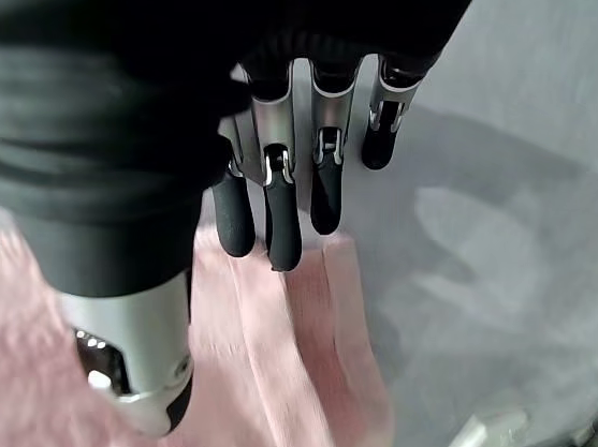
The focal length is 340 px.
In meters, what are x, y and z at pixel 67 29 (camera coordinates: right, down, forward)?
(-0.028, -0.023, 0.041)

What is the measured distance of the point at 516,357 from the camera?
317mm

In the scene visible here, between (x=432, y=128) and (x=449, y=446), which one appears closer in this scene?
(x=432, y=128)

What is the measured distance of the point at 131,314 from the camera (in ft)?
0.23

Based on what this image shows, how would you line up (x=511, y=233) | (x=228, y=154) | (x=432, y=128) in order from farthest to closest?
1. (x=511, y=233)
2. (x=432, y=128)
3. (x=228, y=154)

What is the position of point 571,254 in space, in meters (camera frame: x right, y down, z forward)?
(0.210, 0.024, 0.263)

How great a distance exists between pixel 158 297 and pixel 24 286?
116 mm

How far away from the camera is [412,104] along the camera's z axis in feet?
0.53

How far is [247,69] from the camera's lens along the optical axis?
3.60 inches

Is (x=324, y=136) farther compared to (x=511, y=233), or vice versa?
(x=511, y=233)

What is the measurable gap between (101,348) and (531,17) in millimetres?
214

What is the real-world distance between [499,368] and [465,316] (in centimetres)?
10.8

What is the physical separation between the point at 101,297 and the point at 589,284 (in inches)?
14.69

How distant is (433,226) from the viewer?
204mm

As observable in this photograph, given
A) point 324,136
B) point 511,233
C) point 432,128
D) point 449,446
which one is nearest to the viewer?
point 324,136

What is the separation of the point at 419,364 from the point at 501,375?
12.0cm

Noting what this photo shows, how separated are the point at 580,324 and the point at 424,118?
0.993 ft

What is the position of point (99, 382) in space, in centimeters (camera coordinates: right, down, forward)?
(-4.6, 3.7, 7.6)

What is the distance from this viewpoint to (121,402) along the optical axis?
0.08 metres

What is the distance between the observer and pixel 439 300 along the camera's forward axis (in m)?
0.24

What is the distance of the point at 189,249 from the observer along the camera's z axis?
73 mm

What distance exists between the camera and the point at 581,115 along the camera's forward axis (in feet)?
0.65

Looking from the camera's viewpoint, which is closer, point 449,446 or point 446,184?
point 446,184
